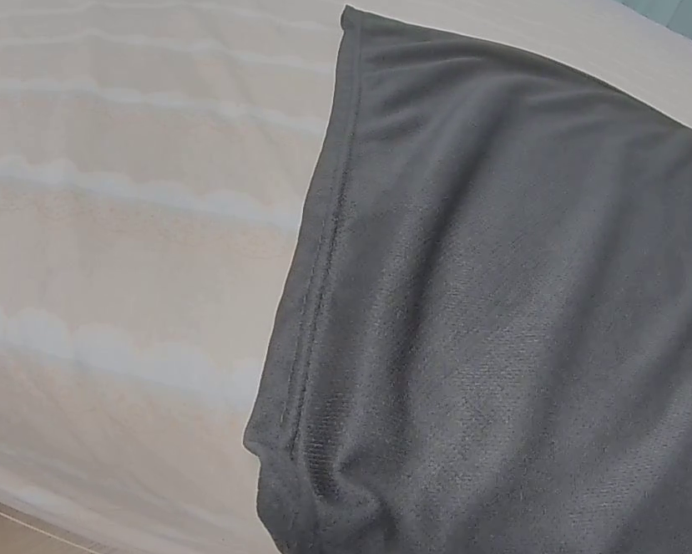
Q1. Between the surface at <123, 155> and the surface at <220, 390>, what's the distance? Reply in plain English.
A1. The segment joining the surface at <123, 155> and the surface at <220, 390> has a length of 12.9 centimeters.

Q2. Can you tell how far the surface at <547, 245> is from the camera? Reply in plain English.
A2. Seen from the camera, the surface at <547, 245> lies at a depth of 18.8 centimeters.

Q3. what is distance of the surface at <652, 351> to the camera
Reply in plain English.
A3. The surface at <652, 351> appears at a camera distance of 15.7 centimeters.

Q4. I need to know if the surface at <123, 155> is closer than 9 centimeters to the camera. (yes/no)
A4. No

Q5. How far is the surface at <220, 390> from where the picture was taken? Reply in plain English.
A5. In camera coordinates, the surface at <220, 390> has a depth of 13.5 centimeters.

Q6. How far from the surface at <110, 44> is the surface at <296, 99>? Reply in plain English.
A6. Straight-line distance, the surface at <296, 99> to the surface at <110, 44>: 14.7 centimeters.

